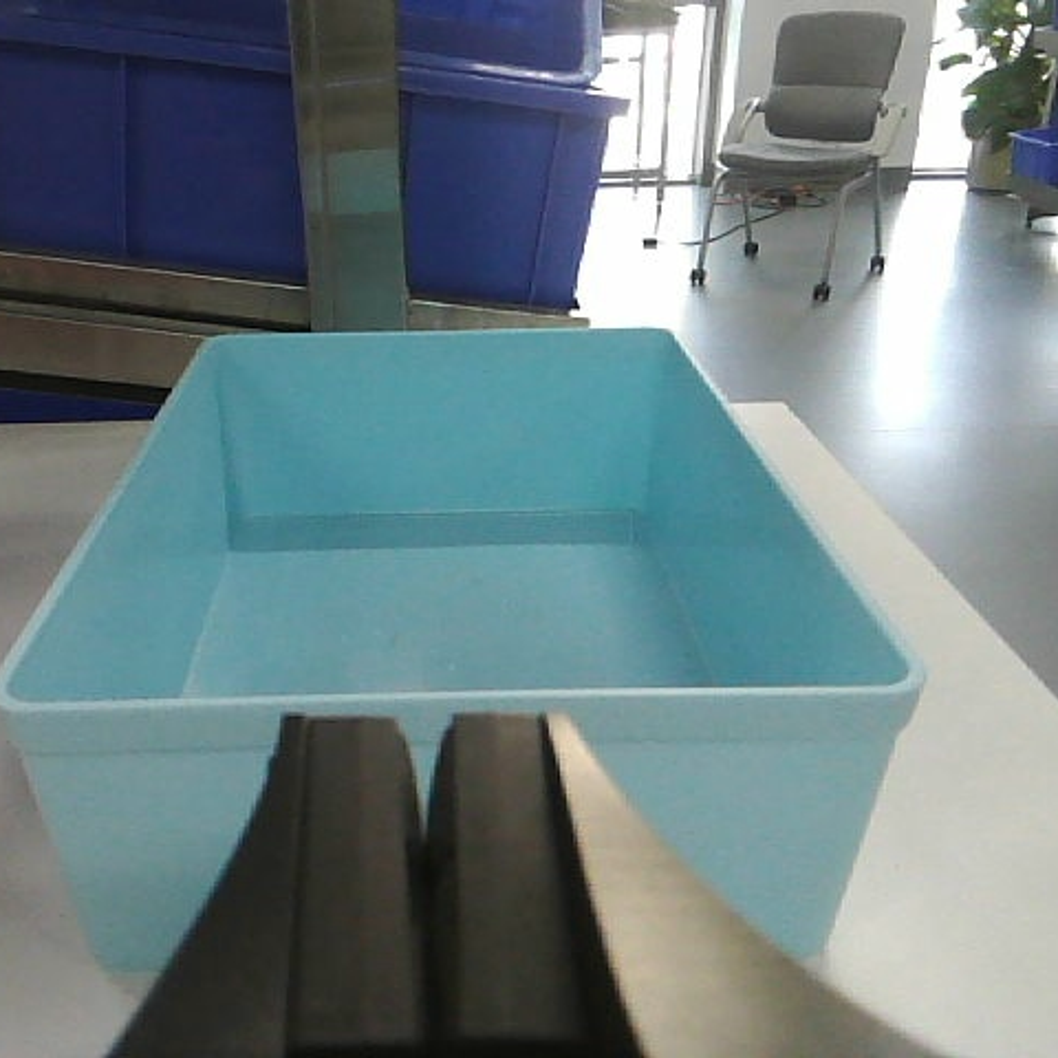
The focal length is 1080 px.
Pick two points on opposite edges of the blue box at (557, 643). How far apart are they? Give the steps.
Real span ≈ 24.2 cm
Edge pixels: (9, 656), (894, 636)
Span in the image = √((894 - 9)² + (656 - 636)²) = 885 px
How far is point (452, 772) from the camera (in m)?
0.10
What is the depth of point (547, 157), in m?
0.76
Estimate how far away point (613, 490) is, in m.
0.59
